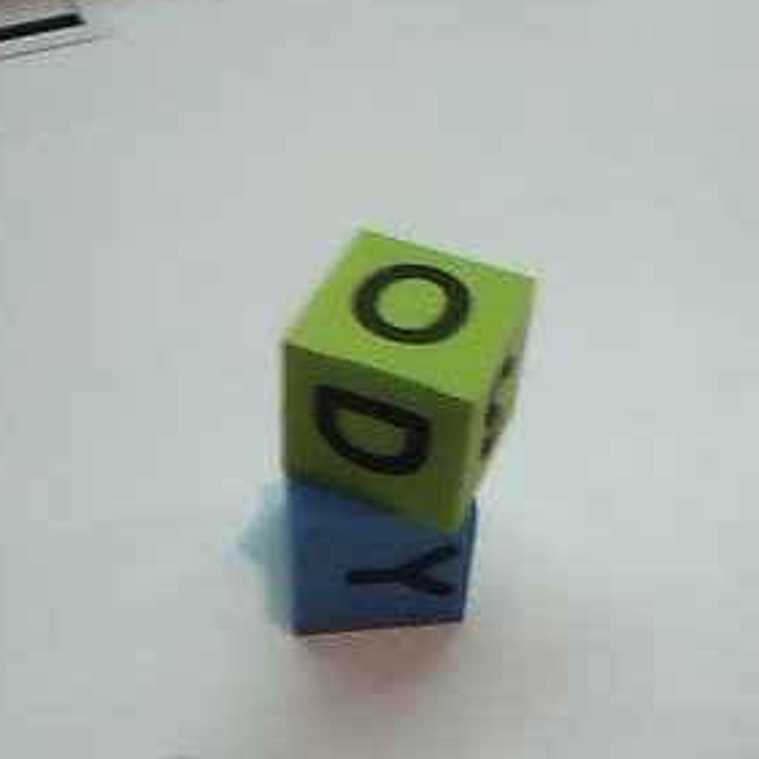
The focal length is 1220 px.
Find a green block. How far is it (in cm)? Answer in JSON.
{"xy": [406, 341], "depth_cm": 29.8}
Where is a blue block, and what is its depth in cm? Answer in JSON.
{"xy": [371, 568], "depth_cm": 33.4}
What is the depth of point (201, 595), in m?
0.364
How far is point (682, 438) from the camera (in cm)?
41.1
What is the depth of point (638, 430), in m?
0.414
